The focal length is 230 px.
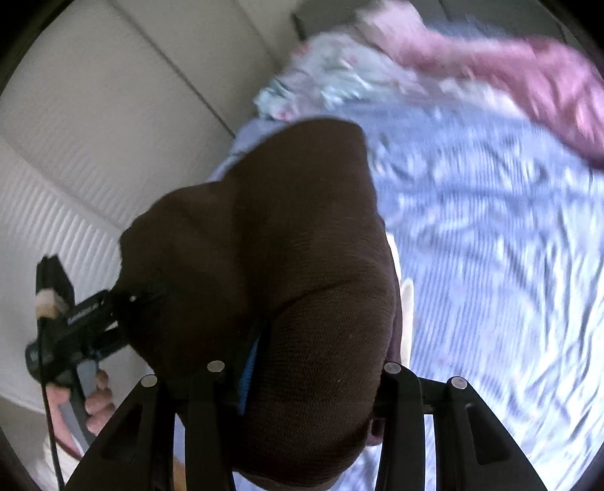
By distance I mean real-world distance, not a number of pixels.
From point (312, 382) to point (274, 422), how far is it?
19 mm

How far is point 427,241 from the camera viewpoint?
26.4 centimetres

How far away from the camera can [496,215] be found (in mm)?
233

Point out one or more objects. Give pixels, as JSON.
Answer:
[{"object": "white ribbed wardrobe", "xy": [94, 132]}, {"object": "pants", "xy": [287, 264]}]

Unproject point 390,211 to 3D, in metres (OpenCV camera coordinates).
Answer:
(0.117, -0.065, 0.301)

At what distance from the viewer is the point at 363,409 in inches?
2.49

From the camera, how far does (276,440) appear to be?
5.8cm

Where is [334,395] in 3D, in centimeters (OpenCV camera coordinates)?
(0.9, 4.4, 6.5)

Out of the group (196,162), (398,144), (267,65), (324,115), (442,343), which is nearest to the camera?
(442,343)

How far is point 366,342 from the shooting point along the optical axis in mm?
75

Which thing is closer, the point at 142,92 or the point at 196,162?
the point at 142,92

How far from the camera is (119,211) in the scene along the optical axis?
0.759 meters

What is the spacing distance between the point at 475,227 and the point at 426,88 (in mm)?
344

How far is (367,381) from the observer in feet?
0.224

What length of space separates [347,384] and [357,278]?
40 mm

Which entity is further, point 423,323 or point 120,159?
point 120,159

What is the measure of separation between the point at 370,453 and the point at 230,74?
180.3cm

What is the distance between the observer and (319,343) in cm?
7.6
